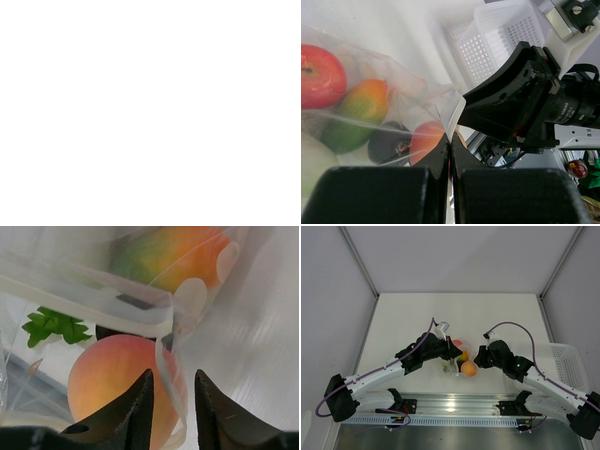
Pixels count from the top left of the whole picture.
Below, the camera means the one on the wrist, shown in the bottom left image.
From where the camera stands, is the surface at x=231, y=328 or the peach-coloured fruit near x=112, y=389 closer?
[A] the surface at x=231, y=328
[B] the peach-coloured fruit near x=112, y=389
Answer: B
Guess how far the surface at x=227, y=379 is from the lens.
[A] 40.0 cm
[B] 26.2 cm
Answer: B
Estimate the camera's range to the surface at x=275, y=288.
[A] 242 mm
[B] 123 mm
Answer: A
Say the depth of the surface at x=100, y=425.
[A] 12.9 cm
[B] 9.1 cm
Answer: B
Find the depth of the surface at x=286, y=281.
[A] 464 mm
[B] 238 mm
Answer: B
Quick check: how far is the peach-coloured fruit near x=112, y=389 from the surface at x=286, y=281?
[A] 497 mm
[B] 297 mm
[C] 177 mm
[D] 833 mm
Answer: C
